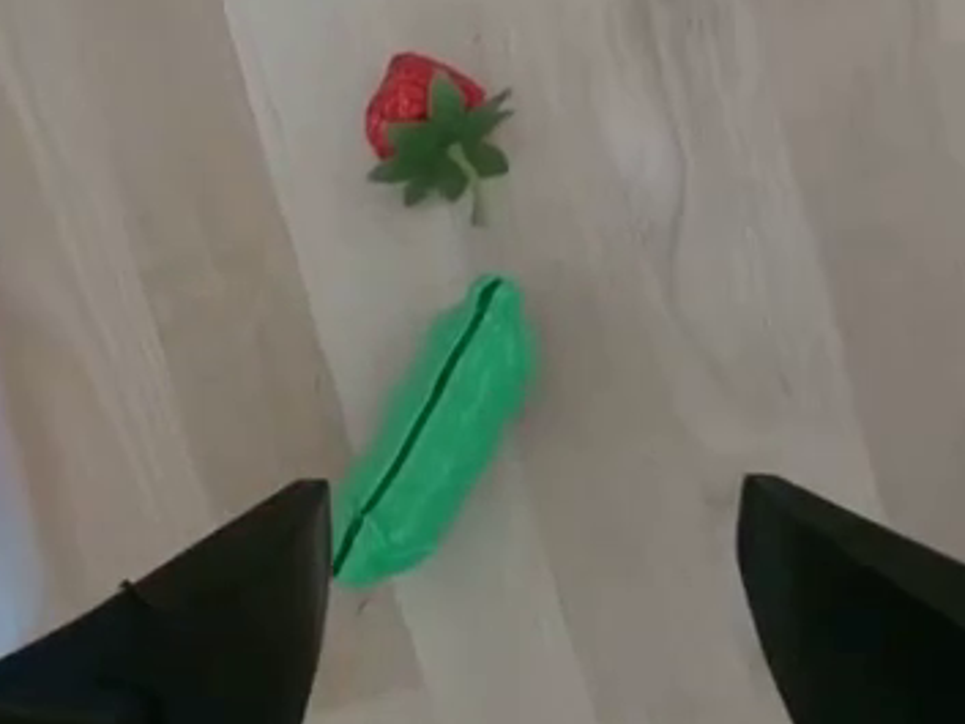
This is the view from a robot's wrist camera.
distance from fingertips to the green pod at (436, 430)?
about 128 millimeters
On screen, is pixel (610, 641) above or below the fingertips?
below
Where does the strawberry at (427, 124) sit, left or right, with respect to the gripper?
left
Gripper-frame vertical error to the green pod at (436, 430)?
down by 44 millimeters
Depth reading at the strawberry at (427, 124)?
about 229 millimeters
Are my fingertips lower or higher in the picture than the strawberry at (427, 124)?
lower
